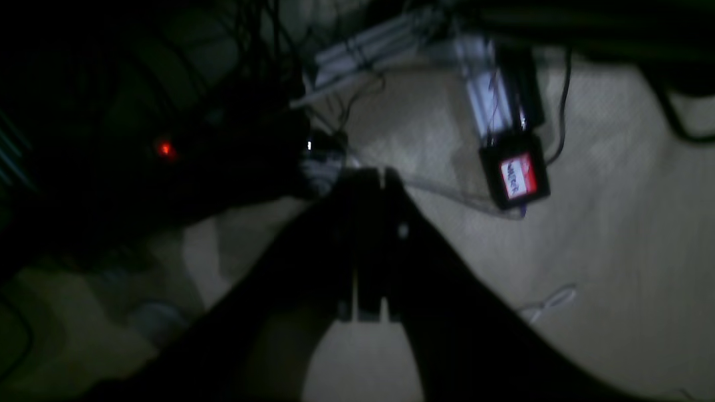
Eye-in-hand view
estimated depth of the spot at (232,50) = 22 inches
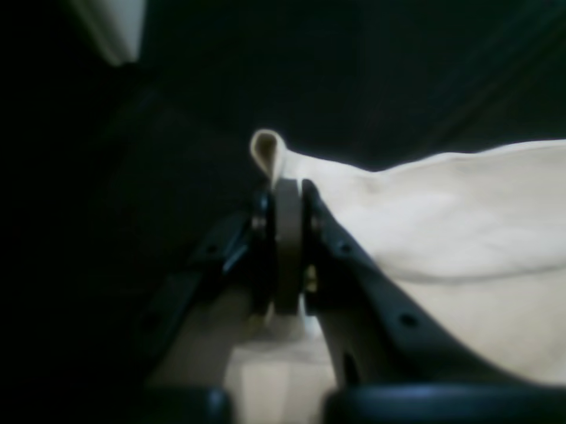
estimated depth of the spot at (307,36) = 10 inches
